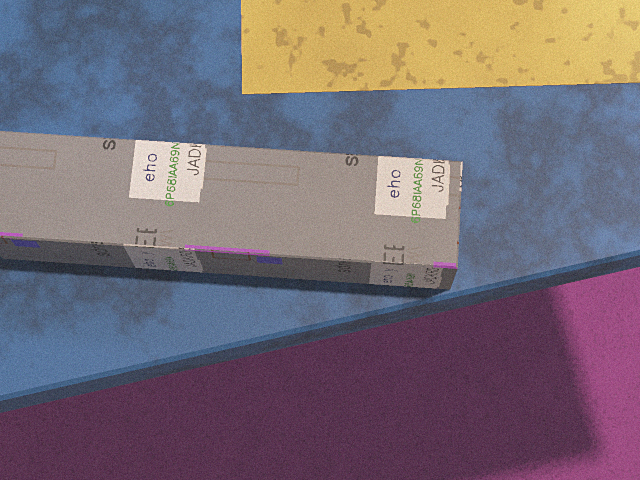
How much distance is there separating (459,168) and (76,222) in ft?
0.536

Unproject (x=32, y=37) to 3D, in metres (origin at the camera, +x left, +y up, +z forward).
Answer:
(0.135, 0.095, 0.621)

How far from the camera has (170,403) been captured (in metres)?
1.283

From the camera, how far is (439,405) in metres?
1.281

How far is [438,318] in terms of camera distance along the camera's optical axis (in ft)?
4.279

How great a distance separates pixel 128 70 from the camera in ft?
2.021

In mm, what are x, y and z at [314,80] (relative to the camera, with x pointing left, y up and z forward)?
(3, 74, 613)

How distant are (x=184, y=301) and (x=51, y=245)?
0.209 feet

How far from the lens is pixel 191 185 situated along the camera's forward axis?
22.08 inches

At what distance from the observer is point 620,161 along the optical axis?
1.973 feet

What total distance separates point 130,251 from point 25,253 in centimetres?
5.1

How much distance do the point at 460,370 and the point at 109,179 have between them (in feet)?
2.551

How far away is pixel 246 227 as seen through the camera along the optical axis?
55.6 centimetres

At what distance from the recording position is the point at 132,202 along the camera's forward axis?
0.559 m

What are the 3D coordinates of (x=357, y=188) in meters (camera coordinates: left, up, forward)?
(-0.016, 0.022, 0.560)

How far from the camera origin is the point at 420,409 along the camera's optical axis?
1.280m

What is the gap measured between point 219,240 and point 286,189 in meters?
0.036

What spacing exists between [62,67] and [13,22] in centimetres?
3.4
